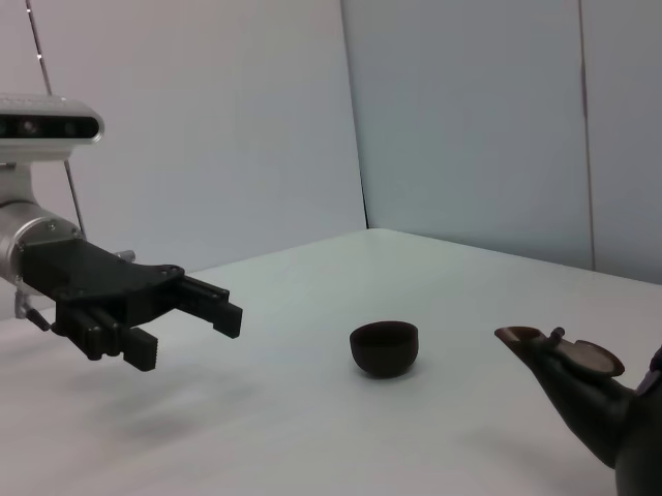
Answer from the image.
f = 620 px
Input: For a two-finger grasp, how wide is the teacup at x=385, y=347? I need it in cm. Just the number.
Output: 4.8
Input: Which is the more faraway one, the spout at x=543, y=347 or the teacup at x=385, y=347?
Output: teacup
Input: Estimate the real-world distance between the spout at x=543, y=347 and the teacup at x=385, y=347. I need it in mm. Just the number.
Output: 203
